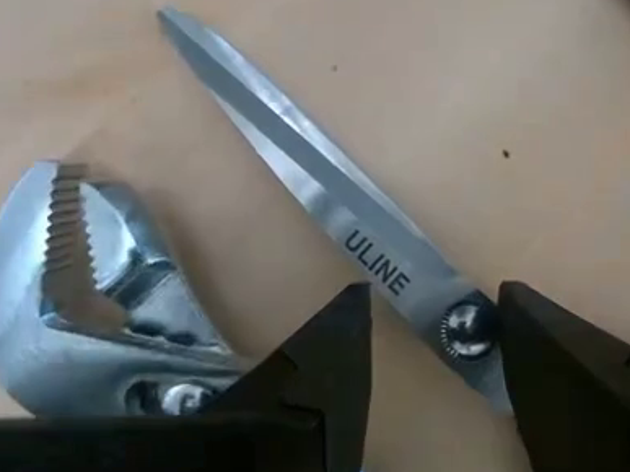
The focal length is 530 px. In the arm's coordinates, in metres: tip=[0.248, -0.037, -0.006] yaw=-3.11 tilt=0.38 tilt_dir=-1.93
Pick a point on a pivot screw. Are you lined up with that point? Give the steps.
Pivot screw: pixel (468, 327)
Spot straight below the gripper: (438, 309)
Gap right in the image ≈ 0.006 m
Gap up in the image ≈ -0.004 m
Image right, in the arm's axes = (cos(yaw), sin(yaw)) = (cos(-3.11), sin(-3.11)) = (-1.000, -0.032)
Image up, in the arm's axes = (-sin(yaw), cos(yaw)) = (0.032, -1.000)
Move = gap right * image right + gap up * image up = 0.006 * (-1.000, -0.032) + (-0.004) * (0.032, -1.000) = (-0.006, 0.004) m
New position = tip + move = (0.248, -0.037) + (-0.006, 0.004) = (0.242, -0.033) m
Distance to move = sqrt((-0.006)^2 + 0.004^2) = 0.007 m
Lined up (within 0.02 m)? 0.007 < 0.02, so yes
